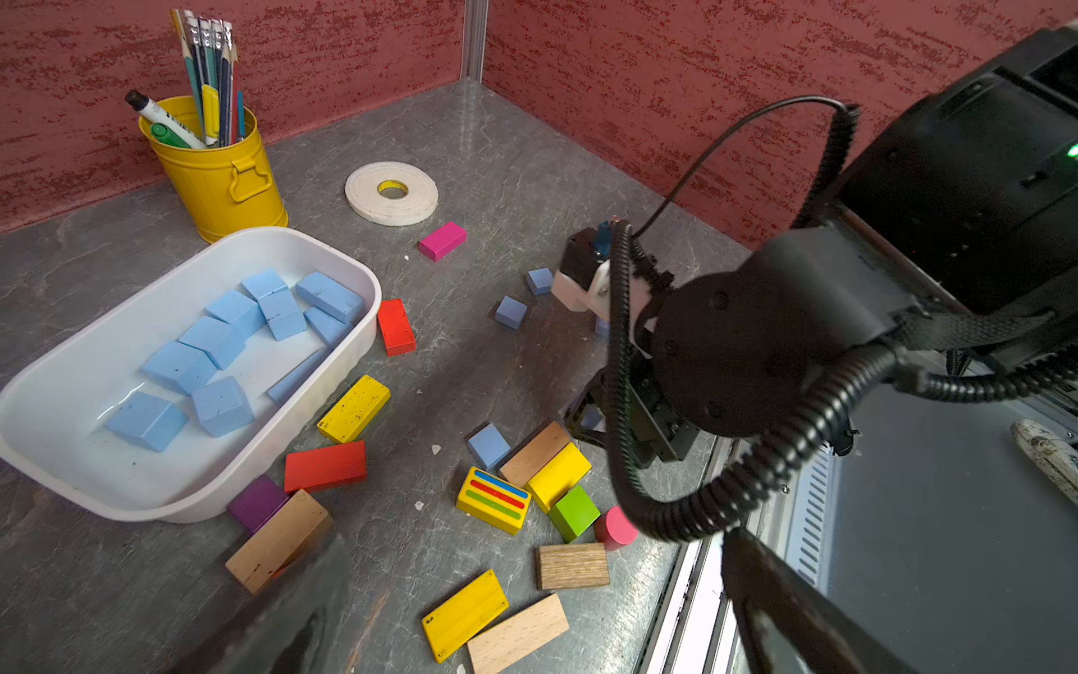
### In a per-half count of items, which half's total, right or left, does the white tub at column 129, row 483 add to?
left

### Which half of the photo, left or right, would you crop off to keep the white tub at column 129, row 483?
right

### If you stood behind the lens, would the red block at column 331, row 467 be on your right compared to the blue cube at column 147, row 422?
yes

